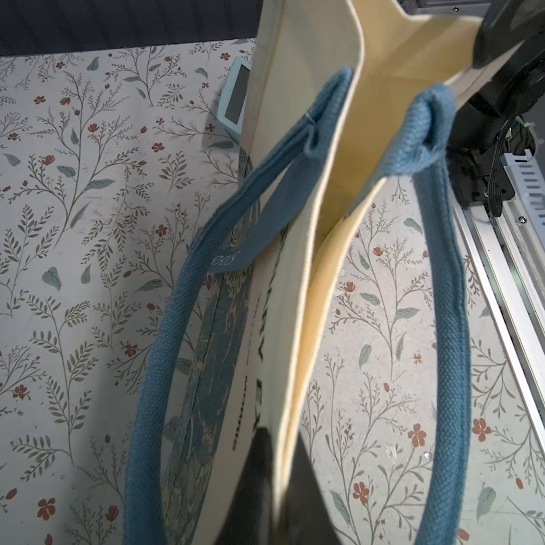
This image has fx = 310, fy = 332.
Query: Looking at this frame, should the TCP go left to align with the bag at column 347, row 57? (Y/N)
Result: N
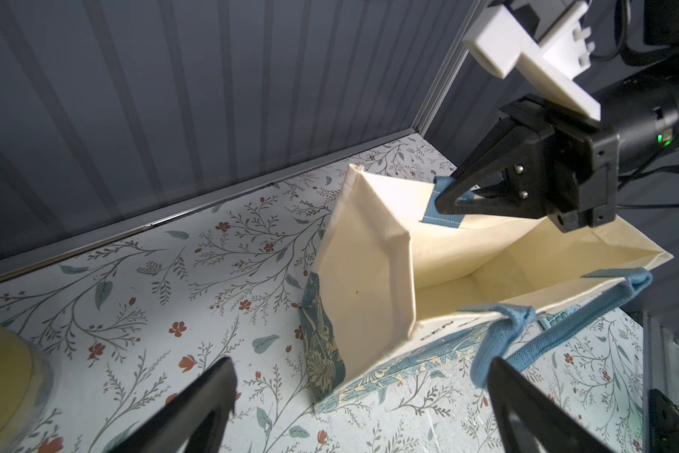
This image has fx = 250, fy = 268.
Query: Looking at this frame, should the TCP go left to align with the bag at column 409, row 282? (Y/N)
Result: N
